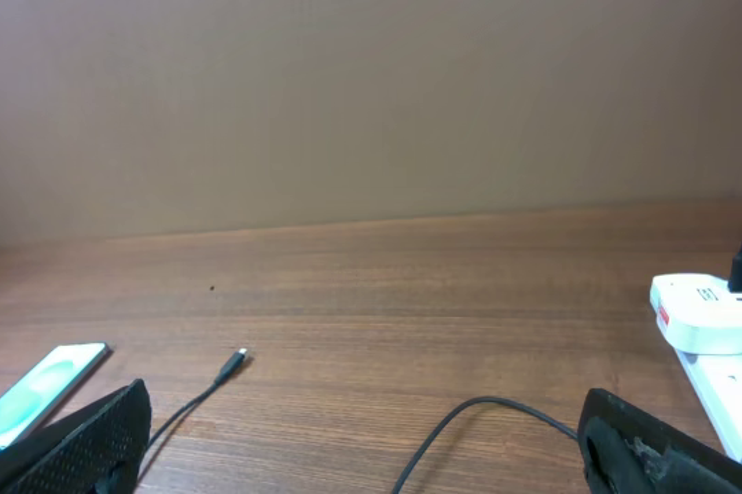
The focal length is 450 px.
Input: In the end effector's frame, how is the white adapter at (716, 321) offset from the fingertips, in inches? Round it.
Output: right 9in, down 4in, forward 7in
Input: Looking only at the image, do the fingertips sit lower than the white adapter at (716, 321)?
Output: yes
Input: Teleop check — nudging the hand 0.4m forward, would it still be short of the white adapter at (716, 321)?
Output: no
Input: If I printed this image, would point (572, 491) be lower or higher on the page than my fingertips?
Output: lower
